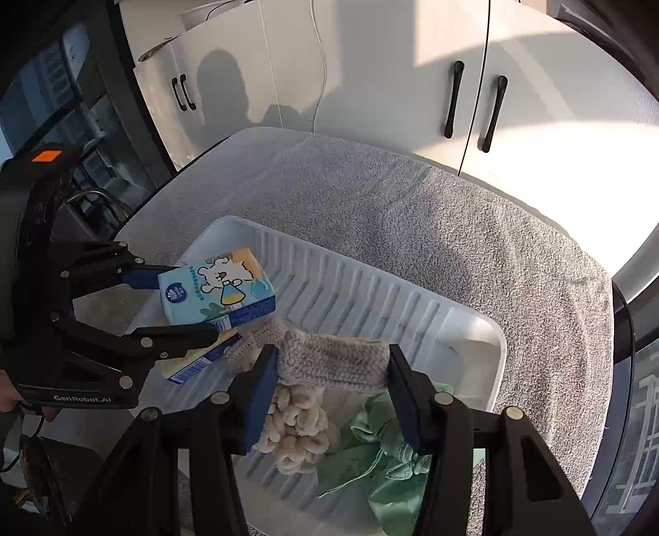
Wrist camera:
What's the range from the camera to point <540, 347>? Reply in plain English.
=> I'd say 16.1cm.
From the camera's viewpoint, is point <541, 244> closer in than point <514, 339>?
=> Nope.
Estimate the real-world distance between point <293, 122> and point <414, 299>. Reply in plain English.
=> About 47.1cm.
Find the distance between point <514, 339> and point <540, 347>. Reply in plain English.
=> Approximately 3.3cm.
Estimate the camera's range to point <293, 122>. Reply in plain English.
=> Estimated at 44.9cm.
